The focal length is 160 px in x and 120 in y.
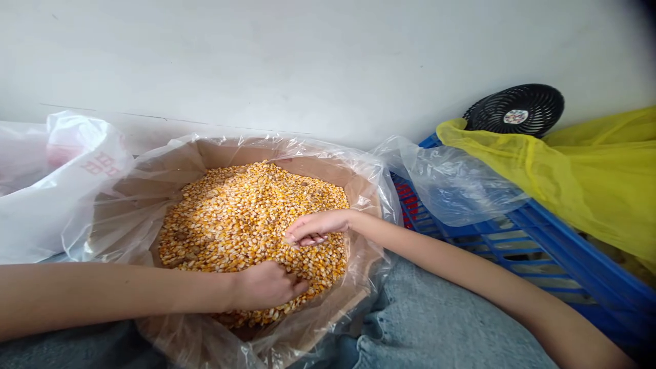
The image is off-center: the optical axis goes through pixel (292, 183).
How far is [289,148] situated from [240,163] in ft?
0.518

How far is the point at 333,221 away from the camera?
0.236 metres

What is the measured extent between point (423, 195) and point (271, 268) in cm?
29.5

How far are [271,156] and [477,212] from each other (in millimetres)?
432

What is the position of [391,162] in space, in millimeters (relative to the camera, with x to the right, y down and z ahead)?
(206, -57, 335)

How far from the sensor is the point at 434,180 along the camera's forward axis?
1.008 ft

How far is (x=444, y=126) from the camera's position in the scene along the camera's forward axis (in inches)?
11.97

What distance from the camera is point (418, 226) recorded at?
40.6 centimetres

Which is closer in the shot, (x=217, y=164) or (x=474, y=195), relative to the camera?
(x=474, y=195)

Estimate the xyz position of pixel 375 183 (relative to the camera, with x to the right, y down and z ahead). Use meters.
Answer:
(0.164, 0.001, 0.319)

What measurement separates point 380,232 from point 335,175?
0.814 ft

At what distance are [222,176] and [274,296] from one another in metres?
0.367

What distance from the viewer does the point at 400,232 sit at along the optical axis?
0.734ft

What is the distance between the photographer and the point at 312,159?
0.431 meters

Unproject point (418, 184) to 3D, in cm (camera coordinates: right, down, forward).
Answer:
(22.9, 0.4, 29.4)

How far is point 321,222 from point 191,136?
1.140 feet

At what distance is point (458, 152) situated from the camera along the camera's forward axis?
0.304 meters

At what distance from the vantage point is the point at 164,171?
1.044ft

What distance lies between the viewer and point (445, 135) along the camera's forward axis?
11.77 inches
